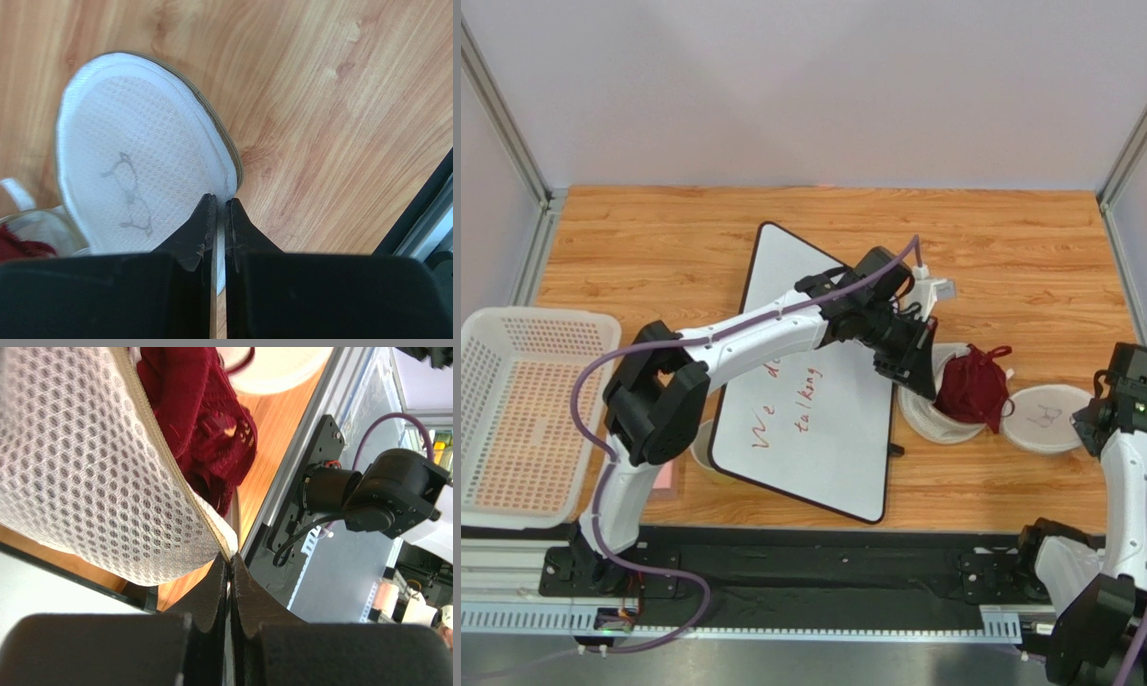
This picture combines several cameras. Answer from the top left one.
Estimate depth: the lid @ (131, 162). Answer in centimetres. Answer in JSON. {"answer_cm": 18.6}
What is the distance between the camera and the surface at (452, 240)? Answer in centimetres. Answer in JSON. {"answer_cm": 21.1}
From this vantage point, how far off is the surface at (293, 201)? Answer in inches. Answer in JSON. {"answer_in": 8.7}
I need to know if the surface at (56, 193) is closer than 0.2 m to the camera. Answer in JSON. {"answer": false}
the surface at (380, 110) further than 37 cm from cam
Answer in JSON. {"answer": false}
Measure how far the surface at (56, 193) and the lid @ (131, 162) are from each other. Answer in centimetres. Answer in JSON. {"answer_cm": 10.8}
